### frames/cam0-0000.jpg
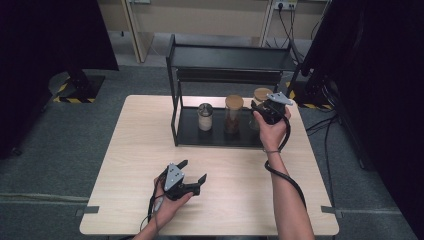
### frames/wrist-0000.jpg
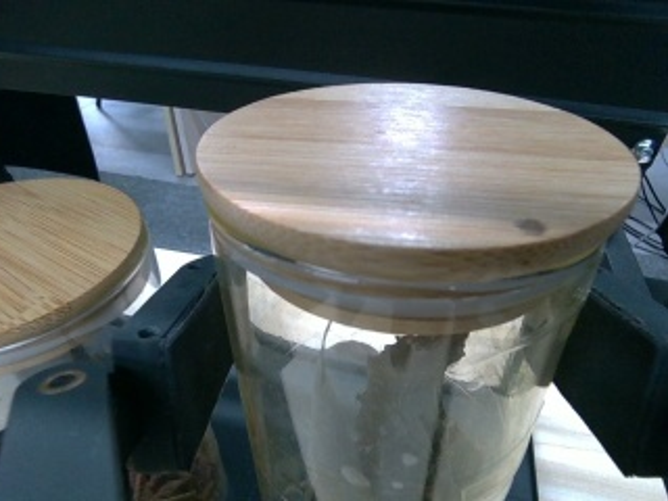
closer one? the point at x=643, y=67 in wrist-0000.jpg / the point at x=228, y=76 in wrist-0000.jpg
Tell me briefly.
the point at x=643, y=67 in wrist-0000.jpg
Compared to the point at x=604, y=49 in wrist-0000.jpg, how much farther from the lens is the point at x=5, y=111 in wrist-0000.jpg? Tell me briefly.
About 1.085 meters.
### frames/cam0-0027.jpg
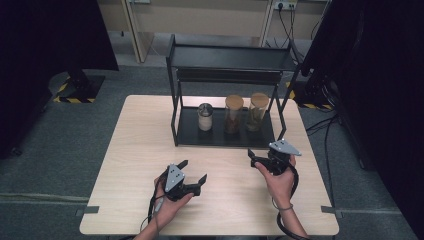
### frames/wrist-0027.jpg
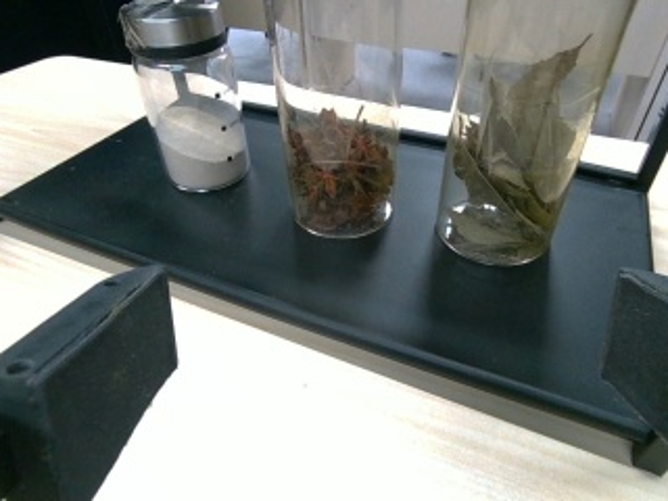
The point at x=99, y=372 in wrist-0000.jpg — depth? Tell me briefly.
I'd say 0.065 meters.
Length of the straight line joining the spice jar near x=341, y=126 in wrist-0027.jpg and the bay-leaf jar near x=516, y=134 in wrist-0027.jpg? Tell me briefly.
About 0.080 meters apart.
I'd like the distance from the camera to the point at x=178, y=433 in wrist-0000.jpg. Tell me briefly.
About 0.071 meters.
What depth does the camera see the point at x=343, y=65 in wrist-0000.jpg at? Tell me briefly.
0.164 meters.
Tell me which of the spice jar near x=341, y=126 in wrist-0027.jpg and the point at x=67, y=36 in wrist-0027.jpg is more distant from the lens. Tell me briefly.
I'd go with the point at x=67, y=36 in wrist-0027.jpg.
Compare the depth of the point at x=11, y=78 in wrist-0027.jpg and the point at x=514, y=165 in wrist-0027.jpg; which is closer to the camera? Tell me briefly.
That would be the point at x=514, y=165 in wrist-0027.jpg.
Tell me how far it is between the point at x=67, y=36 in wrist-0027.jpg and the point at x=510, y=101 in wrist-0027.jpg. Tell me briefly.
The distance is about 1.455 meters.
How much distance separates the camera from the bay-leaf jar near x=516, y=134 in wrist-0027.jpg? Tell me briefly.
The bay-leaf jar near x=516, y=134 in wrist-0027.jpg sits about 0.196 meters away.
